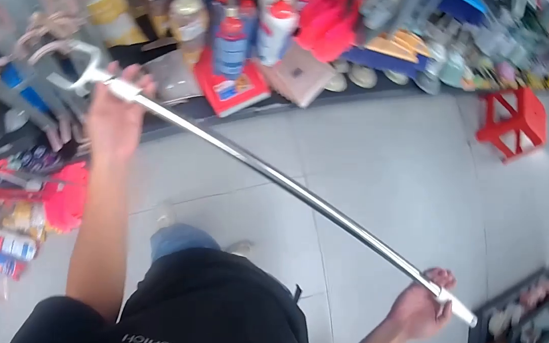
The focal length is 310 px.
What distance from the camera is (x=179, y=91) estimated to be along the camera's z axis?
1463 millimetres

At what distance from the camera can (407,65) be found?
1383 mm

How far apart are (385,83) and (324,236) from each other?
94.8cm

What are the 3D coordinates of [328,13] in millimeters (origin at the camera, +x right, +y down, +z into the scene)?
(221, -573, 1023)

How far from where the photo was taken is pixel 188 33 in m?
0.907

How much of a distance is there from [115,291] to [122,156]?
0.199 m

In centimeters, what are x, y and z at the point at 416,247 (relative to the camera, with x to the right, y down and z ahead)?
(70.7, 33.6, 138.3)

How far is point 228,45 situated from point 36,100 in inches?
30.18

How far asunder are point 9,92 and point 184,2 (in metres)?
0.699

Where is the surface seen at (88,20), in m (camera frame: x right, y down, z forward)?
(-0.494, -0.461, 0.707)

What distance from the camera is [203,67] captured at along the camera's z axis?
124.4 centimetres

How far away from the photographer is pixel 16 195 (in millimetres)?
1235

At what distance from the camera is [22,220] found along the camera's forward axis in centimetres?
127.2

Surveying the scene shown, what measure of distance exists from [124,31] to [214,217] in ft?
3.406

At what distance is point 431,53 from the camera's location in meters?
1.330

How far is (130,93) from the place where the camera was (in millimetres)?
400

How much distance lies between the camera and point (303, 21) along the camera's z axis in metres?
1.078
